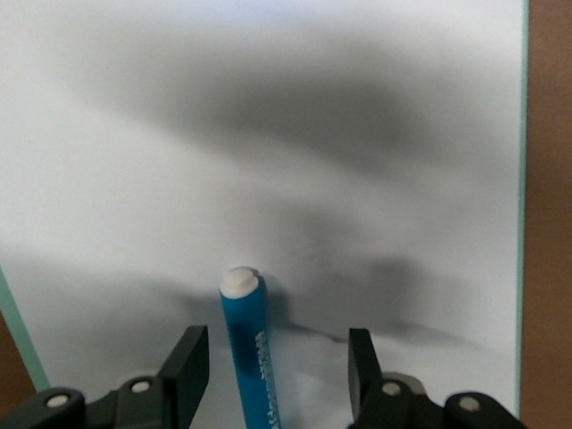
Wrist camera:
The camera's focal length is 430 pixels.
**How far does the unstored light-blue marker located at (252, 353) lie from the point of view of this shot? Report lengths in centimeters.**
17.0 cm

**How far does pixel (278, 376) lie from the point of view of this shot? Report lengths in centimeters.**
19.2 cm

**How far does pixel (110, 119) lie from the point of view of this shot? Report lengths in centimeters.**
15.7 cm

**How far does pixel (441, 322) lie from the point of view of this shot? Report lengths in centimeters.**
17.2 cm

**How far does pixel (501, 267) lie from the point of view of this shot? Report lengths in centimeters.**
16.0 cm

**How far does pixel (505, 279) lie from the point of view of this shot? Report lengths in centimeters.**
16.2 cm

